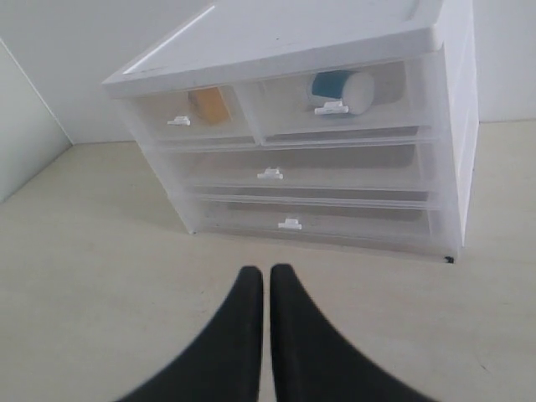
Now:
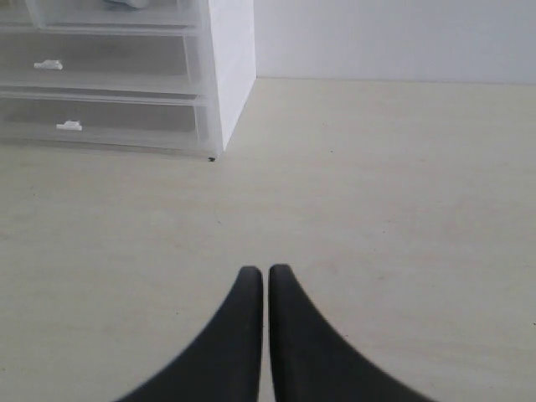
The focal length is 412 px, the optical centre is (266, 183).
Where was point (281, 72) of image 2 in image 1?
[515, 114]
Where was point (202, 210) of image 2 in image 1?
[455, 341]
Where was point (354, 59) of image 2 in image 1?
out of view
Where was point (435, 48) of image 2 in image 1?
out of view
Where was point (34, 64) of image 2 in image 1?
[257, 175]
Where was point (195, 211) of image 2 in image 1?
[447, 342]
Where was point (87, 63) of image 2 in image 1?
[306, 169]
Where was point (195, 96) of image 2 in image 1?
[427, 195]
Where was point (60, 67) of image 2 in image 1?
[281, 177]
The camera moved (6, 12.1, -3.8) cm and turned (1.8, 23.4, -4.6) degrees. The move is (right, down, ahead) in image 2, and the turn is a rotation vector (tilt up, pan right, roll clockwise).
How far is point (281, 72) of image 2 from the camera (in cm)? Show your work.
Match in image 1: (515, 114)
Lens distortion: small
With the camera's turn undone = (515, 114) rotated by (-1.8, -23.4, 4.6) degrees = (325, 147)
Parallax in y = 147 − 72 = 75 px
Pixels from centre = 147 − 183 = -36 px
Depth = (focal length × move down − pixels from centre × move ahead) ÷ parallax = (412 × 12.1 − (-36) × (-3.8)) ÷ 75 = (4985.2 − 136.8) ÷ 75 = 4848.4 ÷ 75 = 64.6 cm
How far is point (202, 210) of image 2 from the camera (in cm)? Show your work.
Match in image 1: (455, 341)
Lens distortion: small
With the camera's turn undone = (455, 341) rotated by (-1.8, -23.4, 4.6) degrees = (264, 349)
Parallax in y = 349 − 210 = 139 px
Pixels from centre = 349 − 183 = 166 px
Depth = (focal length × move down − pixels from centre × move ahead) ÷ parallax = (412 × 12.1 − 166 × (-3.8)) ÷ 139 = (4985.2 − (-630.8)) ÷ 139 = 5616 ÷ 139 = 40.4 cm
